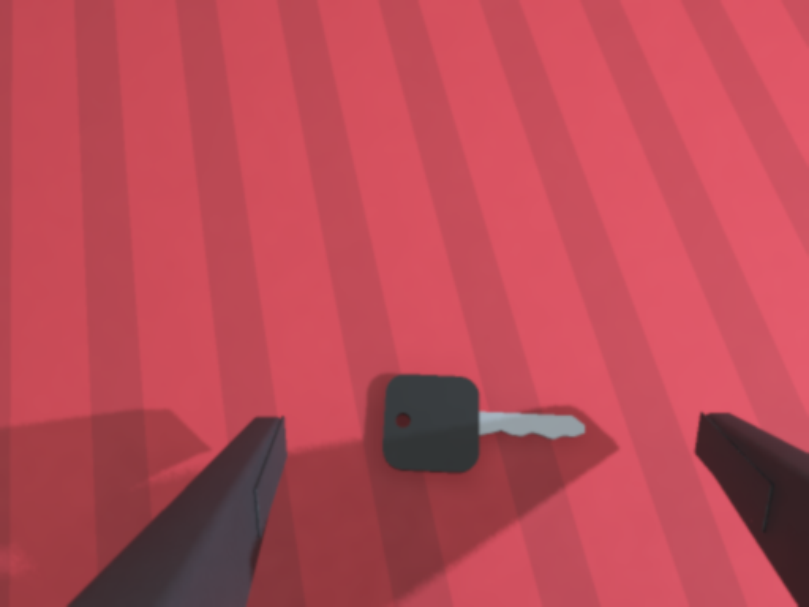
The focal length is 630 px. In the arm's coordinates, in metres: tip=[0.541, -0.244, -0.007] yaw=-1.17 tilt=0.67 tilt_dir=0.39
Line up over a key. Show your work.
Key: at (451, 424)
Where the gripper would land if it went straight down: (483, 444)
Error right in the picture ≈ -0.009 m
Error up in the picture ≈ 0.005 m
Picture right, in the arm's axes = (cos(yaw), sin(yaw)) = (cos(-1.17), sin(-1.17)) = (0.390, -0.921)
Picture up, in the arm's axes = (-sin(yaw), cos(yaw)) = (0.921, 0.390)
Move = error right * picture right + error up * picture up = -0.009 * (0.390, -0.921) + 0.005 * (0.921, 0.390) = (0.001, 0.010) m
Goal = tip + move = (0.541, -0.244) + (0.001, 0.010) = (0.542, -0.234) m
Length of the move = sqrt(0.001^2 + 0.010^2) = 0.010 m
Already lined up (within 0.02 m)? 0.010 < 0.02, so yes
